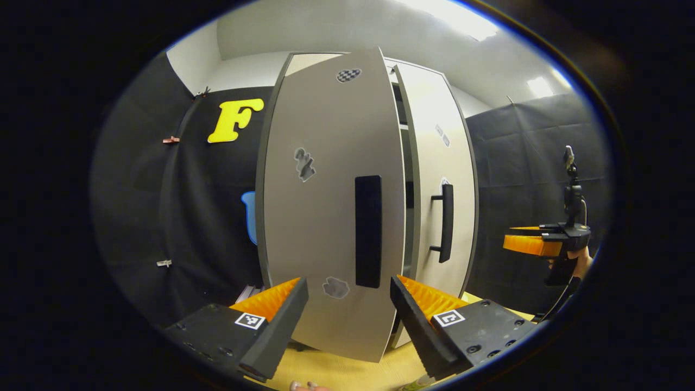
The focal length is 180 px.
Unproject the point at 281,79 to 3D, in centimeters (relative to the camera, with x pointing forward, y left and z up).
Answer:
(33.2, 17.2, 35.4)

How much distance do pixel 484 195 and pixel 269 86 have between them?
1.627m

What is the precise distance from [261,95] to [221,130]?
334 mm

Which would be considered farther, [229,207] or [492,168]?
[492,168]

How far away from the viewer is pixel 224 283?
0.678 meters

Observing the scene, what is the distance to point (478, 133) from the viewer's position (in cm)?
93.9

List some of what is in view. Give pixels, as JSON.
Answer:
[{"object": "black handle", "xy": [368, 231]}]

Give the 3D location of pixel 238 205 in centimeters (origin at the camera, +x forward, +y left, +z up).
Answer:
(73.2, 53.2, -4.3)

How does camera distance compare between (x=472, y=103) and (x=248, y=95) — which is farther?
(x=472, y=103)

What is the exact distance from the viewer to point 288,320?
0.080 metres

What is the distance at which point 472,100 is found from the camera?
1665 millimetres

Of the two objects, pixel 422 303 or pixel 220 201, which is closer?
pixel 422 303

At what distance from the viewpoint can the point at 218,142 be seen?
67.9 centimetres

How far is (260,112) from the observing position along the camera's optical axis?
2.536 ft

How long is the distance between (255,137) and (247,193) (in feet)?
1.101

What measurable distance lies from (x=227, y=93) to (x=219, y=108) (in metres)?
0.145

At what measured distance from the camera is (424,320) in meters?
0.064

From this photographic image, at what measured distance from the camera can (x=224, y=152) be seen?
2.287ft
